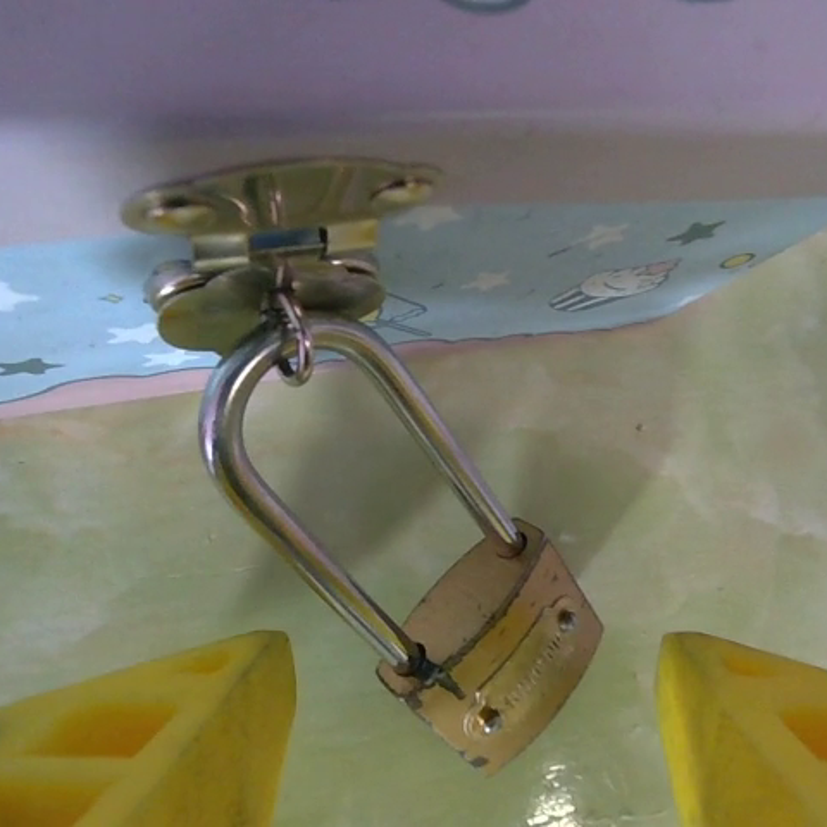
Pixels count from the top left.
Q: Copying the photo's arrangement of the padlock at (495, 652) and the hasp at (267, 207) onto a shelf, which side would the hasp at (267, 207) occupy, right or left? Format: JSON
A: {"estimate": "left"}
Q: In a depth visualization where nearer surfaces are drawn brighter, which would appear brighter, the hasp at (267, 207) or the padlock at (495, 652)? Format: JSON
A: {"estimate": "the hasp"}
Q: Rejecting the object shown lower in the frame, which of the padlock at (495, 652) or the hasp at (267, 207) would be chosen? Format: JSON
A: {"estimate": "the hasp"}
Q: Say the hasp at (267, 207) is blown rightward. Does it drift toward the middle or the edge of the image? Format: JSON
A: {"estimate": "the middle"}
